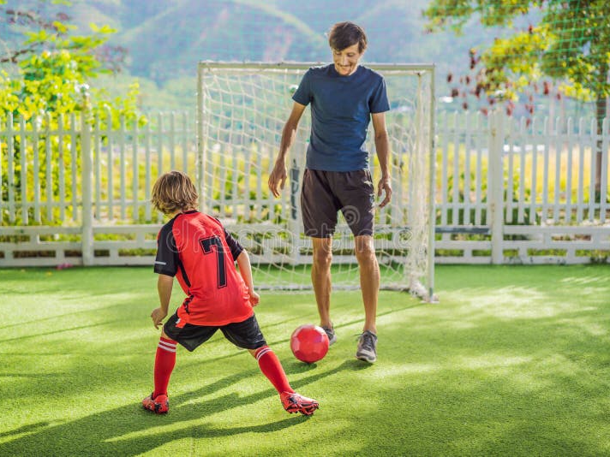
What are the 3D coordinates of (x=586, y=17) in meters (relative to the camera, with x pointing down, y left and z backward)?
(-2.73, -3.64, -9.43)

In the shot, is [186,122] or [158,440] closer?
[158,440]

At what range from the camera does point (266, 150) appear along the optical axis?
917 centimetres

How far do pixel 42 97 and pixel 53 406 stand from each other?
18.8 feet

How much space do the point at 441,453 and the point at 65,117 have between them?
22.0 ft

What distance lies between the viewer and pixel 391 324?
4.59 meters

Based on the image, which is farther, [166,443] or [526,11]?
[526,11]

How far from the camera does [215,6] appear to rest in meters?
29.8

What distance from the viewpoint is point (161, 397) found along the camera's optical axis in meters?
2.91

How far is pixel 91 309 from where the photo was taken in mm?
5008

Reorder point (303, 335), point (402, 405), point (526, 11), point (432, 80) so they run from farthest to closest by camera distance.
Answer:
point (526, 11), point (432, 80), point (303, 335), point (402, 405)

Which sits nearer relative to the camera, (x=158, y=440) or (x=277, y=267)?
(x=158, y=440)

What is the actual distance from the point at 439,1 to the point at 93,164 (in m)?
7.19

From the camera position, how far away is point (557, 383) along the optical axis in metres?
3.35

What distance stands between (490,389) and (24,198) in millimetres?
5360

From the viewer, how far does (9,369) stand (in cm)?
352

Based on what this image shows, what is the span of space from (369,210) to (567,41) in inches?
285

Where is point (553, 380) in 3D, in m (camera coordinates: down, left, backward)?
(0.71, -1.16, -3.40)

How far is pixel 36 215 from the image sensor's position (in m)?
7.27

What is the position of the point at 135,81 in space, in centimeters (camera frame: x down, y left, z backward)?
(-182, 209, -894)

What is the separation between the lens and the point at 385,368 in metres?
3.60

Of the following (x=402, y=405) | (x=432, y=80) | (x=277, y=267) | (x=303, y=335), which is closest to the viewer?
(x=402, y=405)

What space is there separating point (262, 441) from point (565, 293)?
12.4 feet
